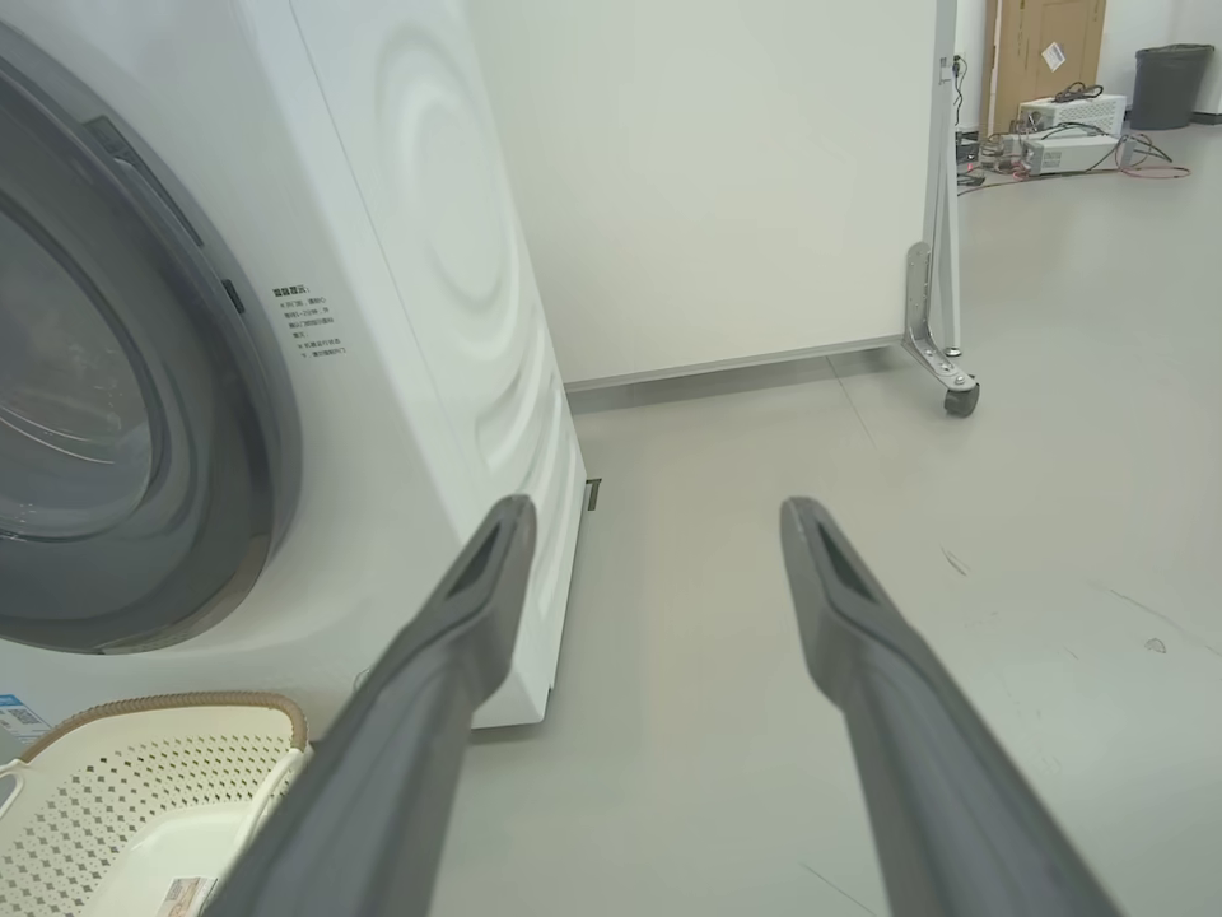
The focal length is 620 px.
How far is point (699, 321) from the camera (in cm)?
109.5
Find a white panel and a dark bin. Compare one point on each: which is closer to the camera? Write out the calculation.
White panel: pixel (710, 191), depth: about 97.0 cm
Dark bin: pixel (1162, 79), depth: about 244.5 cm
Depths: 97.0 < 244.5
Closer: white panel
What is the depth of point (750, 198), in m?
0.98
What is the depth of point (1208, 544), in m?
0.70
